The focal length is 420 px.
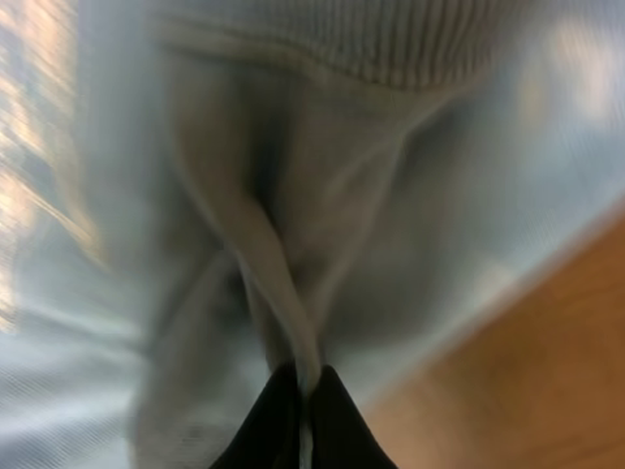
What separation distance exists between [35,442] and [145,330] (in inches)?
2.01

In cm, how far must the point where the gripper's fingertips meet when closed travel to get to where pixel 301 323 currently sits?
1.4

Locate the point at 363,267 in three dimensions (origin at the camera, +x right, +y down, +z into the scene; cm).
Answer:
(1.2, 0.8, 10.0)

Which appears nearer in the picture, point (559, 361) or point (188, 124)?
point (188, 124)

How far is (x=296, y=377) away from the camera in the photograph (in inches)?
3.49

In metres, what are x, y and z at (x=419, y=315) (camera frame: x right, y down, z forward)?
(0.027, 0.020, 0.107)

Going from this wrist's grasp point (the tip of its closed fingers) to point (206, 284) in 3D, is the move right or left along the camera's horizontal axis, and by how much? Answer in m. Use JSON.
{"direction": "left", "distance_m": 0.023}

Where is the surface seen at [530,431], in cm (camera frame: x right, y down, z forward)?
(6.3, 5.7, 12.3)

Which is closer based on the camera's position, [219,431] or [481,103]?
[481,103]

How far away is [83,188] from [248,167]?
37 mm

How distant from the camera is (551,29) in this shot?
0.082m

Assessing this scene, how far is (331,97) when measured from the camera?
8.4 centimetres

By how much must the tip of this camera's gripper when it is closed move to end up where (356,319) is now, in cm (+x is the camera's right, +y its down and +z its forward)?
(1.3, -1.3, 1.1)

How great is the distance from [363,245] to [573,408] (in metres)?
0.080

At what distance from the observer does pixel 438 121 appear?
3.46 inches

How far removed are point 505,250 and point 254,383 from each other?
0.070 meters

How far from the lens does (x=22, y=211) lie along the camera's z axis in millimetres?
93

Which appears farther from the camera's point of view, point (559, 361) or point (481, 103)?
point (559, 361)

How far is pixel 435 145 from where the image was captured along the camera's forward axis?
90 mm

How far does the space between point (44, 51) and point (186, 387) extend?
0.084 meters

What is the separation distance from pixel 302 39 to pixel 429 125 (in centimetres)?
3.1

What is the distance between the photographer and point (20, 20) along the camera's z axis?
0.080m

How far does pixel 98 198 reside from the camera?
0.303 feet

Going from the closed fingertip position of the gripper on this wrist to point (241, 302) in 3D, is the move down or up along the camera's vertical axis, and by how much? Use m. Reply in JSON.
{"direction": "up", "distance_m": 0.018}

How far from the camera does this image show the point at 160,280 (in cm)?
10.0
